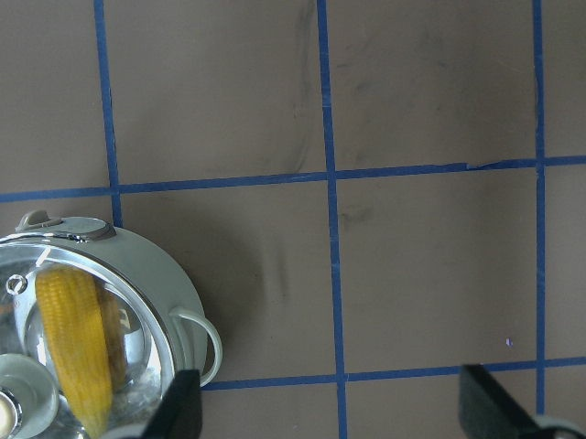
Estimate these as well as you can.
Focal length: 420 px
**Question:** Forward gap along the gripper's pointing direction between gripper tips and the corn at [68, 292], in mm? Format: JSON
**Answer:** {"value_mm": 231}

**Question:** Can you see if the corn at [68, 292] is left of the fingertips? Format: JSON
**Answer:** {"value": true}

